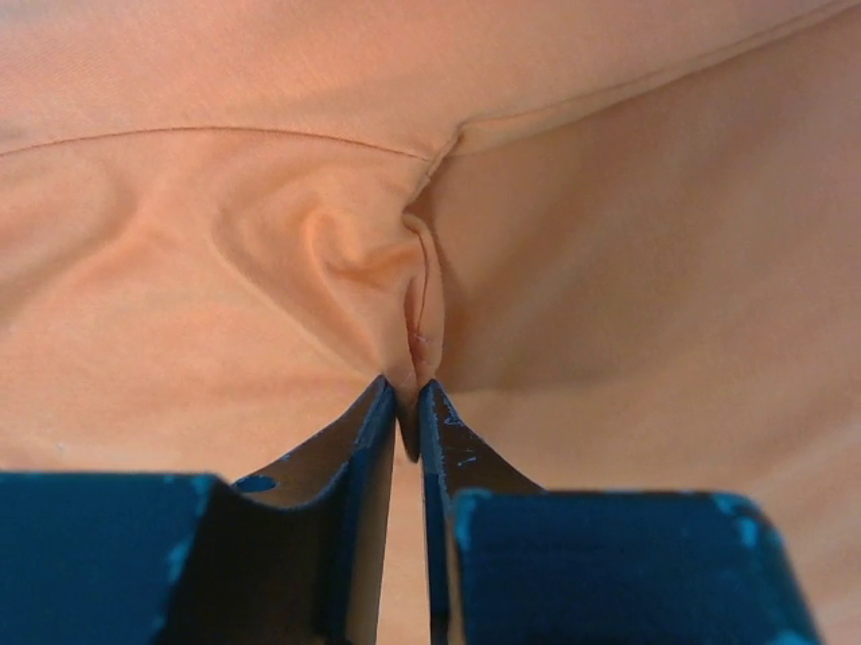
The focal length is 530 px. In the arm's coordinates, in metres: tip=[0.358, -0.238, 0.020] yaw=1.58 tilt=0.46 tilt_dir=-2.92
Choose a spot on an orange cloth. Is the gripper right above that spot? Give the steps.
Orange cloth: at (579, 211)
Spot straight below the gripper: (407, 388)
Error right in the picture ≈ 0.042 m
Error up in the picture ≈ 0.051 m
Picture right, in the arm's axes = (cos(yaw), sin(yaw)) = (cos(1.58), sin(1.58)) = (-0.009, 1.000)
Picture up, in the arm's axes = (-sin(yaw), cos(yaw)) = (-1.000, -0.009)
Move = error right × picture right + error up × picture up = 0.042 × (-0.009, 1.000) + 0.051 × (-1.000, -0.009) = (-0.051, 0.042) m
New position = tip + move = (0.358, -0.238) + (-0.051, 0.042) = (0.307, -0.196) m
Length of the move = √((-0.051)² + 0.042²) = 0.066 m
Lined up (within 0.02 m)? 0.066 ≥ 0.02, so no
